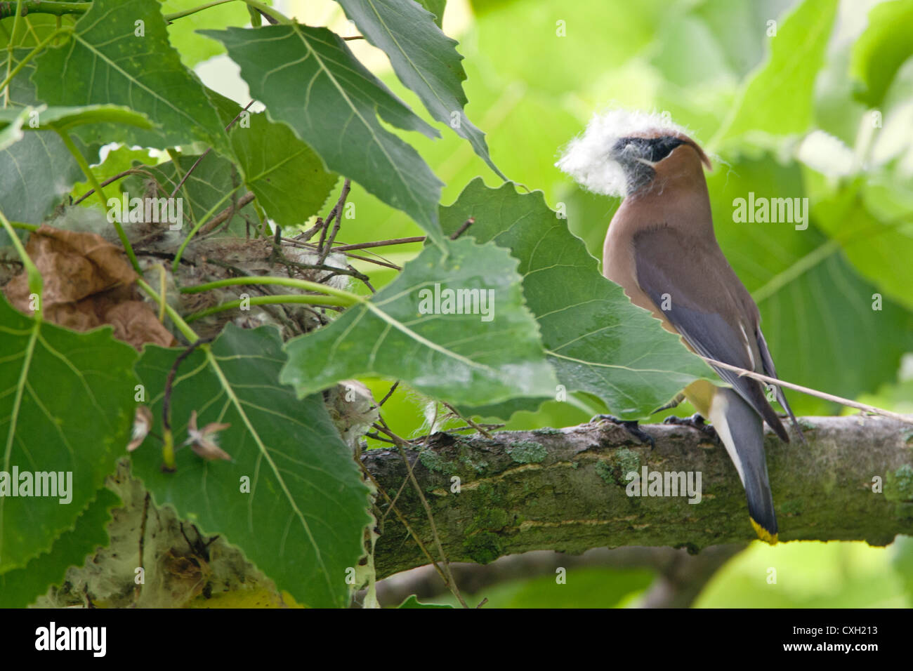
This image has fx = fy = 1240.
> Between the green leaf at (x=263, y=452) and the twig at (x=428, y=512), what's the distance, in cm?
My estimate is 9 centimetres.
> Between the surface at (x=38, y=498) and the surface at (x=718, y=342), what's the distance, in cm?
My estimate is 34 centimetres.
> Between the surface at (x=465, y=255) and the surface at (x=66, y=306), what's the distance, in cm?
My estimate is 12 centimetres.
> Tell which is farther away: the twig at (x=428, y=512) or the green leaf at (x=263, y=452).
The twig, by depth.
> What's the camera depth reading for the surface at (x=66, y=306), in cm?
The camera is 38 centimetres from the surface at (x=66, y=306).
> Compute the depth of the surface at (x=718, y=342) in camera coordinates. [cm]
Depth: 59 centimetres.
